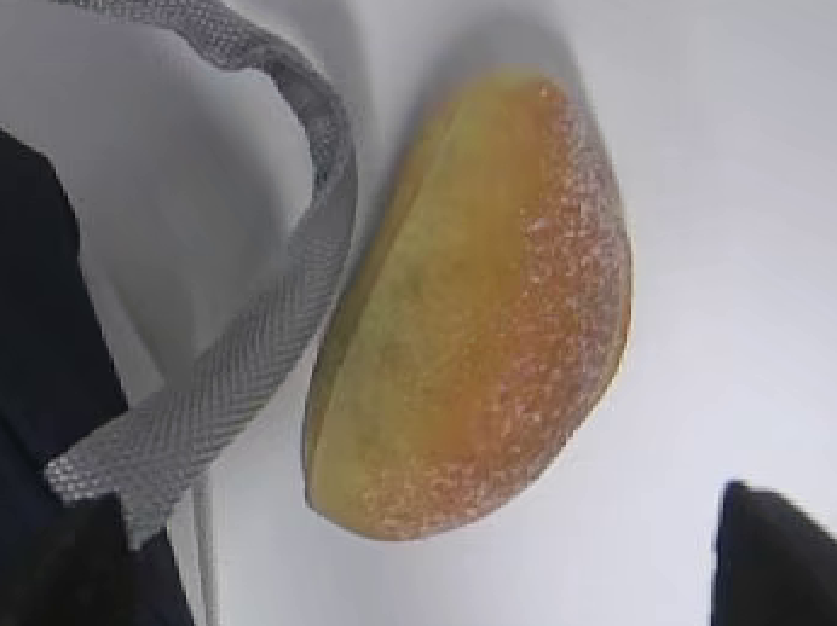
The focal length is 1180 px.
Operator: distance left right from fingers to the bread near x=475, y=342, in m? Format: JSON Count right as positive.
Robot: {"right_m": 0.015}
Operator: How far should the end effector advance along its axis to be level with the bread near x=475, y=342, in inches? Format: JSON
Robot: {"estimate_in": 5.0}
